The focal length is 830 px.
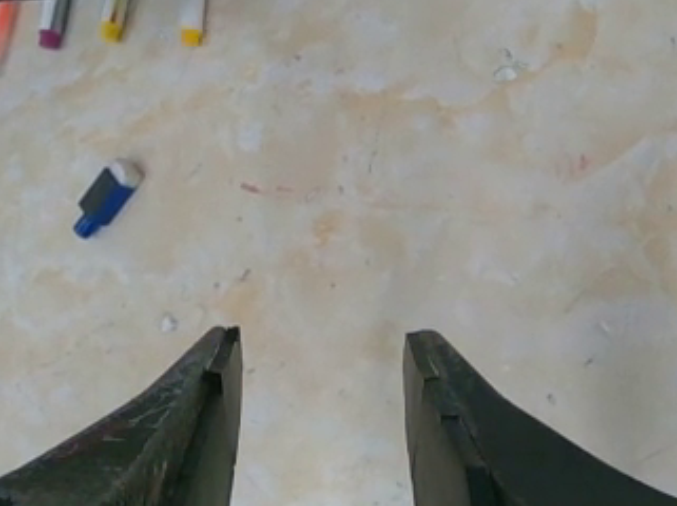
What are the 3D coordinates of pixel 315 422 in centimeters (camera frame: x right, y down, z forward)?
(-0.8, 6.2, 30.5)

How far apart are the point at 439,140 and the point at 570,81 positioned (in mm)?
49

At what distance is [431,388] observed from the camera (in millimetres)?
116

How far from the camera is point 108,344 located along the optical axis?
36.4 cm

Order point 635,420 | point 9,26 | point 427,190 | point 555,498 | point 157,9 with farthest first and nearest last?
point 9,26
point 157,9
point 427,190
point 635,420
point 555,498

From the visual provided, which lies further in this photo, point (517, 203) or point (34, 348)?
point (34, 348)

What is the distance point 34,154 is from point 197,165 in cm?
10.6

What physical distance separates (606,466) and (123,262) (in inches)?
11.99

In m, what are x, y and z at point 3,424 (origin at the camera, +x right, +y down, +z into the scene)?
(-0.159, 0.082, 0.394)

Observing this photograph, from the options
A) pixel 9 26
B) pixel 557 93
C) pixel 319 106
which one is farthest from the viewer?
pixel 9 26

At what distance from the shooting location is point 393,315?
29.4 cm

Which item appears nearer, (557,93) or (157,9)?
(557,93)

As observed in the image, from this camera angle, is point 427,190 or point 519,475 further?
point 427,190

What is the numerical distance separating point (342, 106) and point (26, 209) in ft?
0.595

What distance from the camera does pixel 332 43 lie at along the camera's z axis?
1.062 feet

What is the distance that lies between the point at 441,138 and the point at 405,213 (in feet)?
0.098

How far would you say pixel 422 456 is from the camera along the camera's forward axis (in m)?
0.123

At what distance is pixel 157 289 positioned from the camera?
354 millimetres

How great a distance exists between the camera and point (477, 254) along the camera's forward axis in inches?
11.05

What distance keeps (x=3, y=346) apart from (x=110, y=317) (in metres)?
0.073

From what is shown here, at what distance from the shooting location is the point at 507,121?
0.923 feet

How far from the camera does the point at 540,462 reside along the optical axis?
0.089 m

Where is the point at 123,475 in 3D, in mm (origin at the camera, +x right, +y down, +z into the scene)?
(-22, 23, 85)
